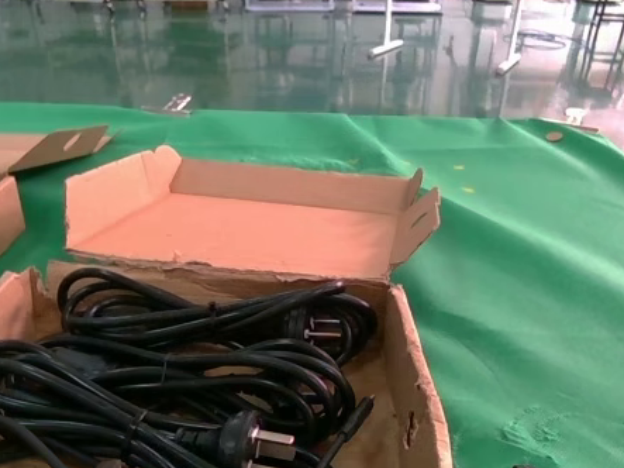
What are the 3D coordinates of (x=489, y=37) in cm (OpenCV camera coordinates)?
(121.4, -134.5, 383.9)

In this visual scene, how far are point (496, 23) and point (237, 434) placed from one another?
4.44 meters

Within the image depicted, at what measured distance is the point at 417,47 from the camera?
3.70 metres

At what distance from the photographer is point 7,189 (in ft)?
1.45

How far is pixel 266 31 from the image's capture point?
4.10 metres

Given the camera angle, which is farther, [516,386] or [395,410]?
[516,386]

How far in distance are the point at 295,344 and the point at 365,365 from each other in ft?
0.19

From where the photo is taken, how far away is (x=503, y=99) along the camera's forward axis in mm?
2903

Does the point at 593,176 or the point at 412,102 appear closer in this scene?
the point at 593,176

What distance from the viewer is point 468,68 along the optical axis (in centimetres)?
332.9

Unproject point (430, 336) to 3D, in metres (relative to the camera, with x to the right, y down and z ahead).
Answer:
(0.076, 0.066, 0.358)

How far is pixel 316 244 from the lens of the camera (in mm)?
424

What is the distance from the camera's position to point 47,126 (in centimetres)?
69.1

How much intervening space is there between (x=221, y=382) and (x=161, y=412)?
0.131ft

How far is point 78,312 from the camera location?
34.8 cm

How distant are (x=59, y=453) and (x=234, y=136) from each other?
0.46 metres

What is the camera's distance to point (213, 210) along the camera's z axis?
1.606 feet

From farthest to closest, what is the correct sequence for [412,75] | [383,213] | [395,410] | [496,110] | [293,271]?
[412,75] → [496,110] → [383,213] → [293,271] → [395,410]

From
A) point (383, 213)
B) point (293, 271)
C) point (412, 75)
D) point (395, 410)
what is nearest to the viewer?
point (395, 410)

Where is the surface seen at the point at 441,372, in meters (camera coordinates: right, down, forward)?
(0.078, 0.083, 0.330)

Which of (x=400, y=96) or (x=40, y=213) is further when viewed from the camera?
(x=400, y=96)

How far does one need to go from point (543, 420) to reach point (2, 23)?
5282 millimetres

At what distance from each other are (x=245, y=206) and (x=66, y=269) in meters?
0.18
